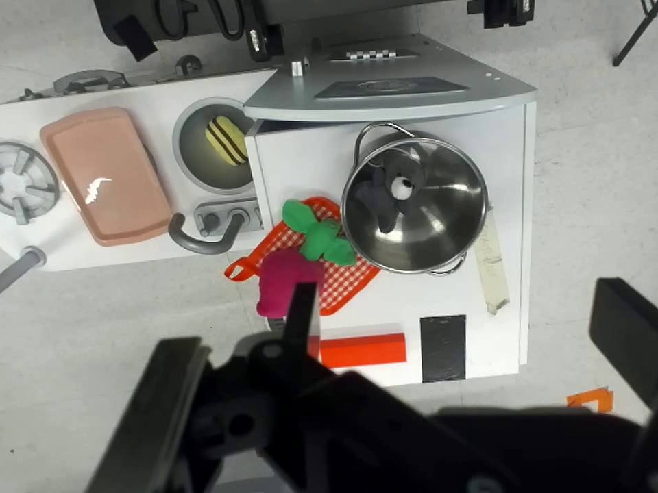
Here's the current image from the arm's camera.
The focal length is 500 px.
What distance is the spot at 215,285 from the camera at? roughly 1.47 metres
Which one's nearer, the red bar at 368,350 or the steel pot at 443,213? the steel pot
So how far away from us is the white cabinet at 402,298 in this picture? roughly 0.51 metres
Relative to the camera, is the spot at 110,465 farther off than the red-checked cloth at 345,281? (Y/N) N
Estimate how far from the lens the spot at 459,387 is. roughly 1.58 metres
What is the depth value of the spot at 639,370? roughly 0.13 metres
